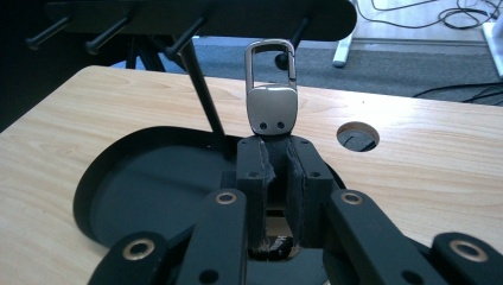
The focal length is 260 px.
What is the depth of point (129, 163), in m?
0.339
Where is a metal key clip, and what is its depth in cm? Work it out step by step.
Location: (271, 97)
Opposite edges: (271, 39), (271, 134)
Apparent span = 134 − 39 = 95 px
Actual span ≈ 4.4 cm
Depth = focal length × actual span / apparent span = 260 × 4.4 / 95 = 12.0 cm
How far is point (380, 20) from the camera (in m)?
1.761
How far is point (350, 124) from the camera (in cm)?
33.5
